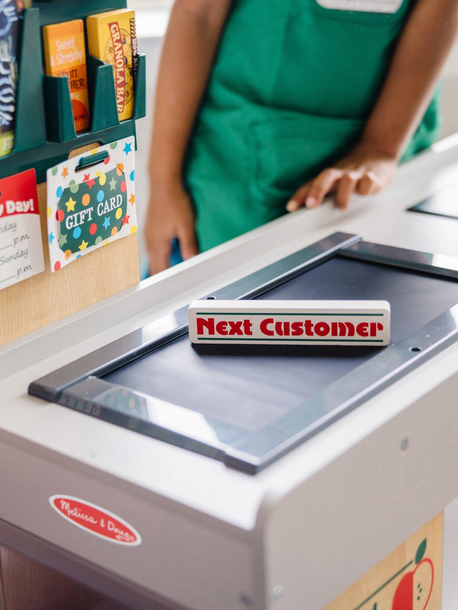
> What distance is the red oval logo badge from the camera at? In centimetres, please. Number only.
87.8
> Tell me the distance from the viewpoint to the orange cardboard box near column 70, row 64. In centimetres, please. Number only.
97.7
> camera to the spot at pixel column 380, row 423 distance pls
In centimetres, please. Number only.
87.5
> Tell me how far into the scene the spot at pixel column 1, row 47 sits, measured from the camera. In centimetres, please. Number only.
91.6
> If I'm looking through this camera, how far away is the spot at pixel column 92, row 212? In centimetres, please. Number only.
104.3
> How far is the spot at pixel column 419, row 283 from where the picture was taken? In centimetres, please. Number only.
114.4
